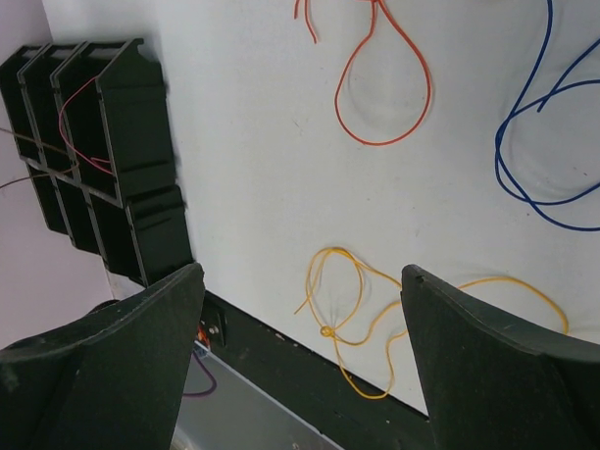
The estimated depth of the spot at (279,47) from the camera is 0.321 meters.
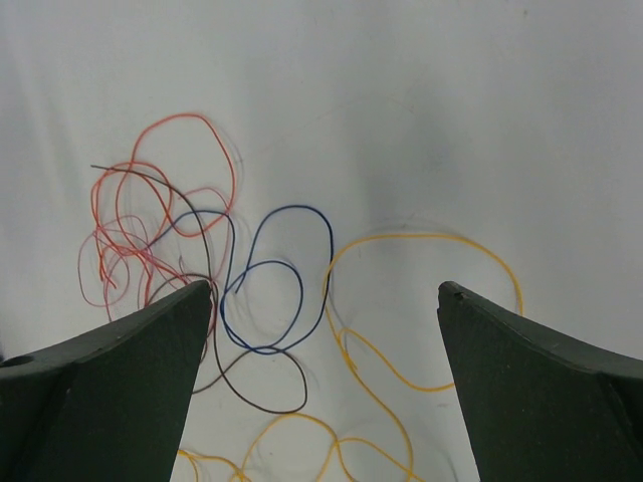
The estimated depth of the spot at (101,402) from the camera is 0.079 meters.
